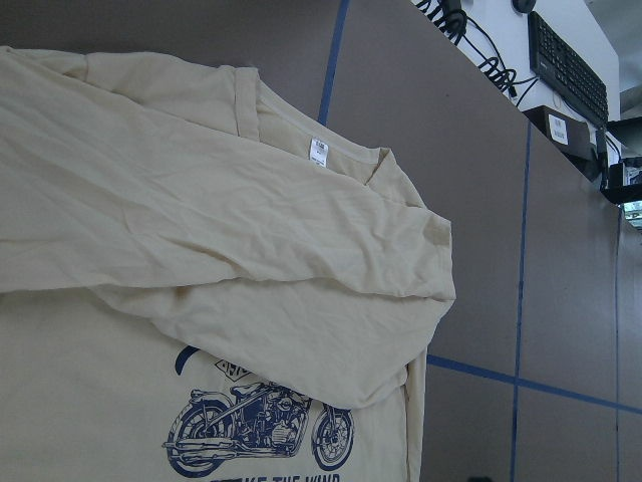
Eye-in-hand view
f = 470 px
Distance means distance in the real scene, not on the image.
Q1. What's the length of the vector from pixel (61, 206) to pixel (588, 252)? Roughly is fine.
A1. approx. 34 inches

Q2. what is distance of pixel (588, 252) to the camera
Roughly is fine.
A2. approx. 34 inches

Q3. How much further away from here is pixel (466, 165) than pixel (226, 125)? Roughly is fine.
A3. approx. 9 inches

